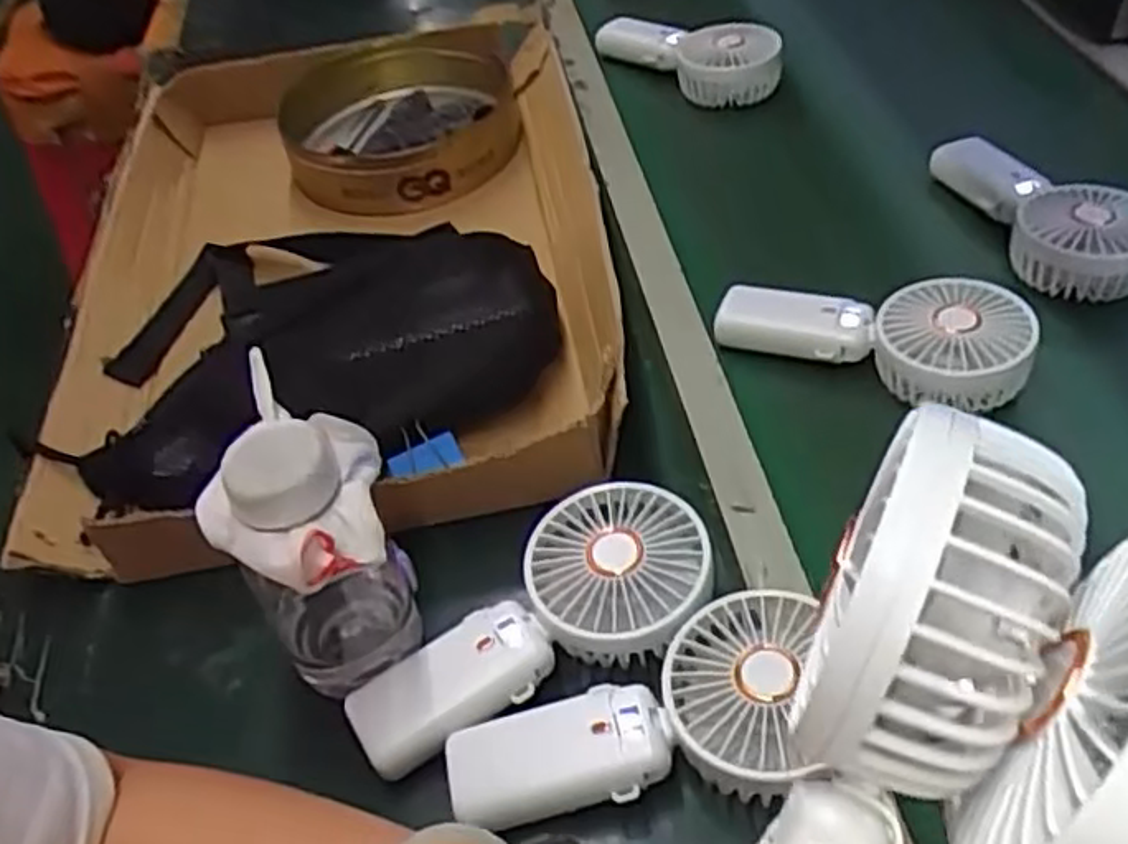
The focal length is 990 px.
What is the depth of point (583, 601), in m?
0.453
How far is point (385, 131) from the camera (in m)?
0.780
